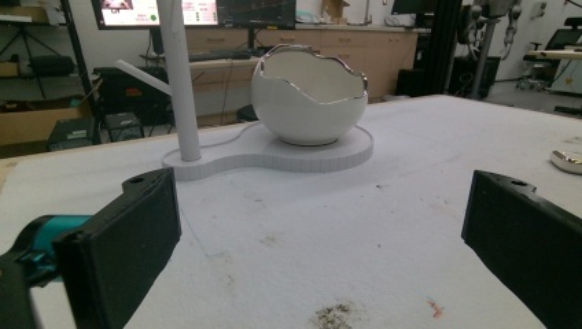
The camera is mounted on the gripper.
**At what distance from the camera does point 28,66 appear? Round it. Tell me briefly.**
Looking through the camera, point 28,66 is about 90 inches away.

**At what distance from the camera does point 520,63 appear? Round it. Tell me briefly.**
Looking through the camera, point 520,63 is about 192 inches away.

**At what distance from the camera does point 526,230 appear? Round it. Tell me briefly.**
Looking through the camera, point 526,230 is about 3 inches away.

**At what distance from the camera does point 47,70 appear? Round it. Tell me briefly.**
Looking through the camera, point 47,70 is about 88 inches away.

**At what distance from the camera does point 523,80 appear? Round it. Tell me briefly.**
Looking through the camera, point 523,80 is about 195 inches away.

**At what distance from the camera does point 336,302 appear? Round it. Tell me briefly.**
Looking through the camera, point 336,302 is about 6 inches away.

